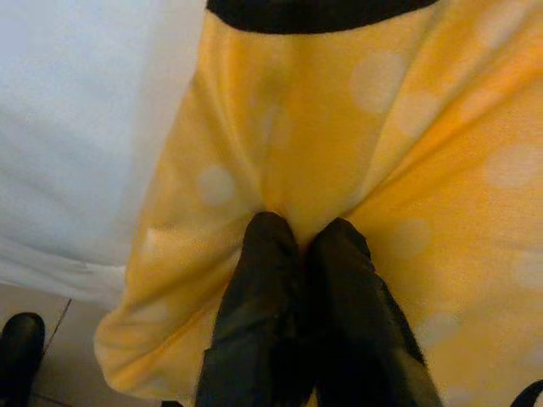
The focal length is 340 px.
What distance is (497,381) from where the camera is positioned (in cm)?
10.6

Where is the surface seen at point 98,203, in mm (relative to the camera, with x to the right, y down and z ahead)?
(-54, 1, 110)

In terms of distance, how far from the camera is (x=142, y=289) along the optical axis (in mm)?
107

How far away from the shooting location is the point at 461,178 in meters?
0.09

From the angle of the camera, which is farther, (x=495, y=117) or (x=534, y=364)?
(x=534, y=364)

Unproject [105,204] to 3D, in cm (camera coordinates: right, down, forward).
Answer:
(-5.2, 0.1, 10.9)

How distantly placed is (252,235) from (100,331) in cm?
7.8

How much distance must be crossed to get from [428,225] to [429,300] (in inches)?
0.85

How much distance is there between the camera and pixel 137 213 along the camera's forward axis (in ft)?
0.35

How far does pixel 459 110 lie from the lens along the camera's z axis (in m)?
0.08

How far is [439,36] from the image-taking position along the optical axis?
6.8cm

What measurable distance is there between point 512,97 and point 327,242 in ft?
0.17

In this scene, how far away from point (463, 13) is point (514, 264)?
0.06m

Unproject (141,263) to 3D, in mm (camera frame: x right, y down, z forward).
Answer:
(-39, 19, 105)

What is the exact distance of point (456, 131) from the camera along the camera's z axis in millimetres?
81

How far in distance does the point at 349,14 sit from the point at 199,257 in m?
0.07

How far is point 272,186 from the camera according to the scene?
86mm

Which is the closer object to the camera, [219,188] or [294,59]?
[294,59]

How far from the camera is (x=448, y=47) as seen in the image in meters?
0.07

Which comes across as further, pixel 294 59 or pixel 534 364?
pixel 534 364

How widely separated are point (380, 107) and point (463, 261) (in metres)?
0.05
